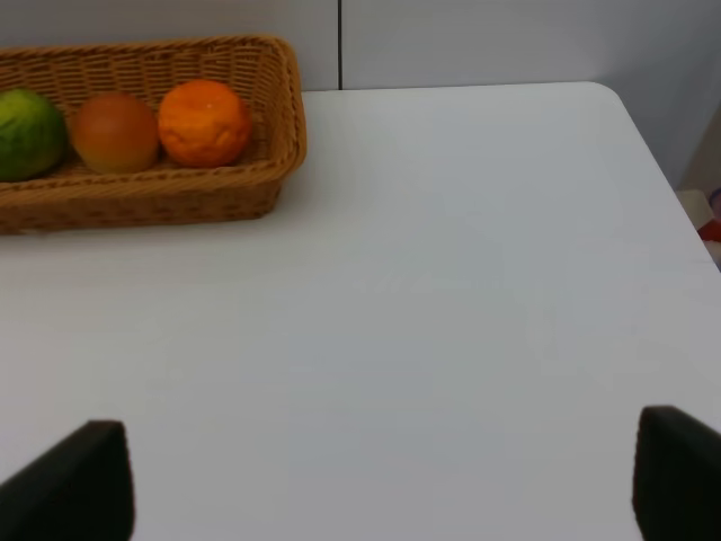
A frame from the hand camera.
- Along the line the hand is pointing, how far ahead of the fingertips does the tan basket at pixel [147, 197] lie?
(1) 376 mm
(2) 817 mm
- (1) 376 mm
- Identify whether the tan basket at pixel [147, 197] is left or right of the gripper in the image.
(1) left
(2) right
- (1) left
